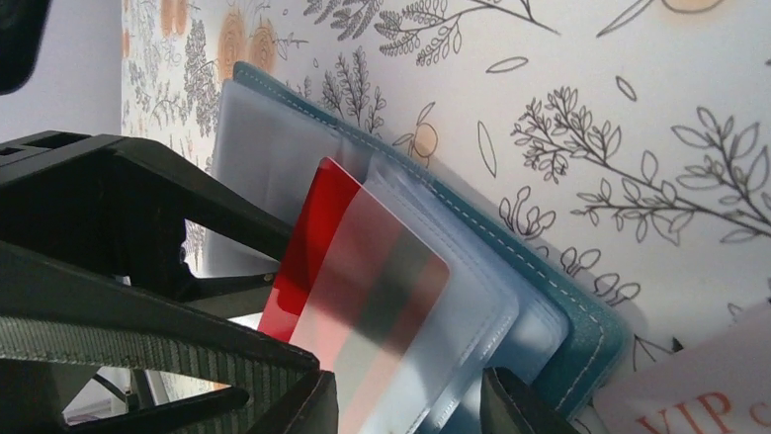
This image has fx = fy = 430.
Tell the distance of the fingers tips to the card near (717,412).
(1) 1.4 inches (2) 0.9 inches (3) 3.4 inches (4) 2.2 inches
4
